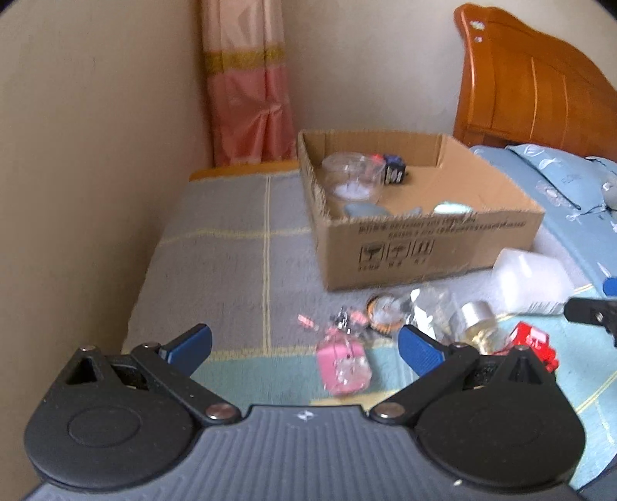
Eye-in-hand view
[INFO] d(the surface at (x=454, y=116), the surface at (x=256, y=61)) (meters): 0.901
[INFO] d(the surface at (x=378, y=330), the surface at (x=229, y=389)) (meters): 0.128
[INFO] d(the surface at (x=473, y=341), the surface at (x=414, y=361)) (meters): 0.100
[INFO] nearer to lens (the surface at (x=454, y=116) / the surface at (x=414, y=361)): surface at (x=414, y=361)
